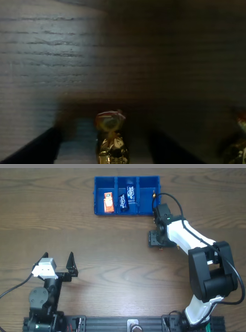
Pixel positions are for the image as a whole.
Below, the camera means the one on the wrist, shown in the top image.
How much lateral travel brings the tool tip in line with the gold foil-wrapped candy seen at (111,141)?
Close to 0.3 centimetres to the right.
